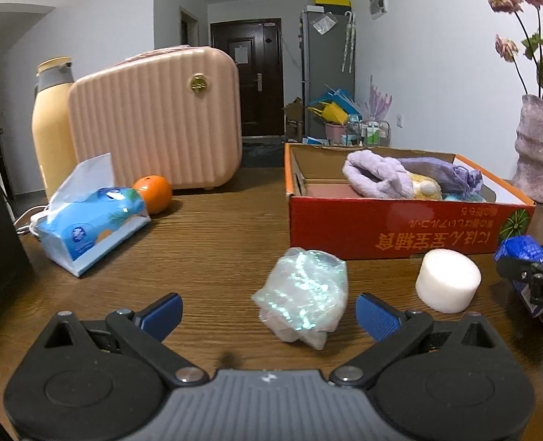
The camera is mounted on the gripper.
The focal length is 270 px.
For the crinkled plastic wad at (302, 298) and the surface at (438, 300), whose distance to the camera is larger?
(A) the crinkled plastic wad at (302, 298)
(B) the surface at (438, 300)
B
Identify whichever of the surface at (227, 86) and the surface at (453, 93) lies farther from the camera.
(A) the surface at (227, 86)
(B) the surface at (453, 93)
B
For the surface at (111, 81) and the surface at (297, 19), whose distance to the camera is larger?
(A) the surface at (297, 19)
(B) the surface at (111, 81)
A
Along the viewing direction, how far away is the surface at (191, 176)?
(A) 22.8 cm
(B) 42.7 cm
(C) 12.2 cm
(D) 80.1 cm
B
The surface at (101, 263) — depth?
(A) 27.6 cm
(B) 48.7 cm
A
